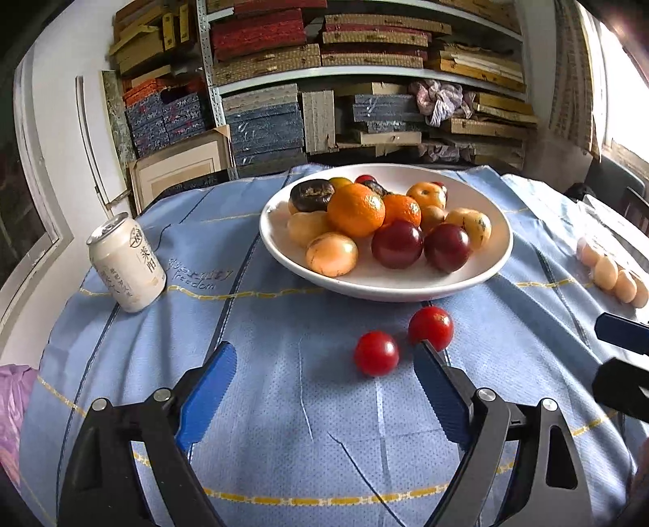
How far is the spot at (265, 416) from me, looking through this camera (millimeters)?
130 mm
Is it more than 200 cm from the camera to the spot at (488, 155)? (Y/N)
N
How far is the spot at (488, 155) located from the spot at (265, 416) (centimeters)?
161.8 cm
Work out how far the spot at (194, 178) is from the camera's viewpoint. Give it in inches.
22.8 in
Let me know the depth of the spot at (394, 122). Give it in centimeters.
111.6 cm
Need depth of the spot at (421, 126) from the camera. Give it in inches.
44.4 in
